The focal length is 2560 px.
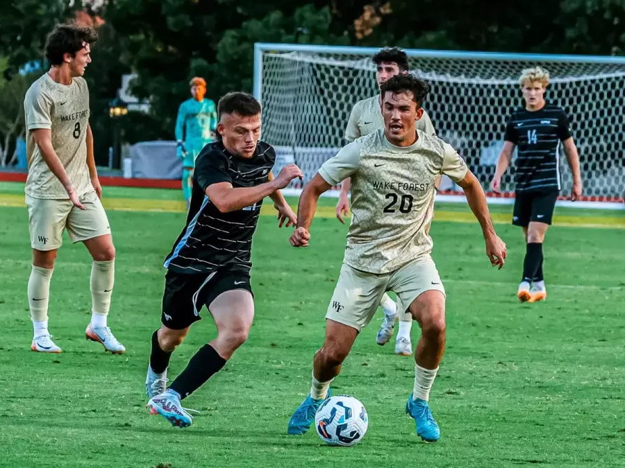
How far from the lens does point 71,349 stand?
17762 mm

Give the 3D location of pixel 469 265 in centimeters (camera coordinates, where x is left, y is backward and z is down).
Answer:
(-189, -3068, 38)

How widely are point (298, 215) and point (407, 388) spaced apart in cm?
280

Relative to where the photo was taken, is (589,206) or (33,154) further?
(589,206)

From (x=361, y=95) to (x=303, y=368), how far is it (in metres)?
43.0

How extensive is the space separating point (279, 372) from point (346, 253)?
3117 mm

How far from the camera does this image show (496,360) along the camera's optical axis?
17592mm

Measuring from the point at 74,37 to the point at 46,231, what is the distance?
1.45 metres

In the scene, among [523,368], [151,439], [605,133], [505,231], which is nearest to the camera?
[151,439]

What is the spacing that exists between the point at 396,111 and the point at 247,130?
799mm

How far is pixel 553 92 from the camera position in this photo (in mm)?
55332

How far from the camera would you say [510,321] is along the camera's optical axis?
2157 cm

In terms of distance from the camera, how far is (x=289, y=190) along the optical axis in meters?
42.8

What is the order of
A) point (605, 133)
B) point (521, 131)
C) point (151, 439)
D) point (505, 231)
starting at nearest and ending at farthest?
point (151, 439) → point (521, 131) → point (505, 231) → point (605, 133)

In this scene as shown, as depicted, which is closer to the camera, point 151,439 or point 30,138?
point 151,439

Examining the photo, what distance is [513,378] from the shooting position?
1622 cm

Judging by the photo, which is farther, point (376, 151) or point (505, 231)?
point (505, 231)

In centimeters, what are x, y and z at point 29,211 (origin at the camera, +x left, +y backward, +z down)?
(196, -1774, -16)

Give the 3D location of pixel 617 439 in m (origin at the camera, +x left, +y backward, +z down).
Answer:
(-1.51, -12.62, 1.02)

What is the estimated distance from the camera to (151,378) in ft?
46.3

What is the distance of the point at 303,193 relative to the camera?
501 inches

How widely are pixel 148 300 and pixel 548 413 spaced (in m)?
9.57

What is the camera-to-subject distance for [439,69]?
5456 cm
